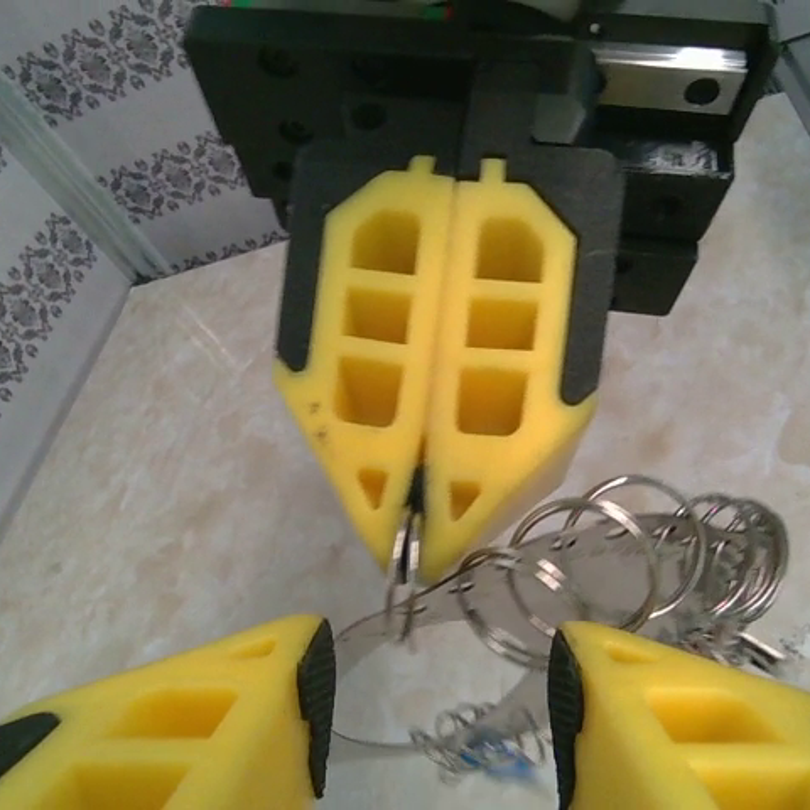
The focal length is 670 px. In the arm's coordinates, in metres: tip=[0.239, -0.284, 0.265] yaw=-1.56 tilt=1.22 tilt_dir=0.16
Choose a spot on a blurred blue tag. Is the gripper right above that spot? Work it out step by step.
Blurred blue tag: pixel (529, 755)
Going straight down, the gripper lands: below the image
Error right in the image: about -0.053 m
Error up in the image: about 0.054 m
Image right, in the arm's axes = (cos(yaw), sin(yaw)) = (cos(-1.56), sin(-1.56)) = (0.011, -1.000)
Image up, in the arm's axes = (-sin(yaw), cos(yaw)) = (1.000, 0.011)
Move = error right * image right + error up * image up = -0.053 * (0.011, -1.000) + 0.054 * (1.000, 0.011) = (0.053, 0.054) m
New position = tip + move = (0.239, -0.284) + (0.053, 0.054) = (0.292, -0.230) m
Distance to move = sqrt(0.053^2 + 0.054^2) = 0.076 m
Lined up (within 0.02 m)? 0.076 >= 0.02, so no
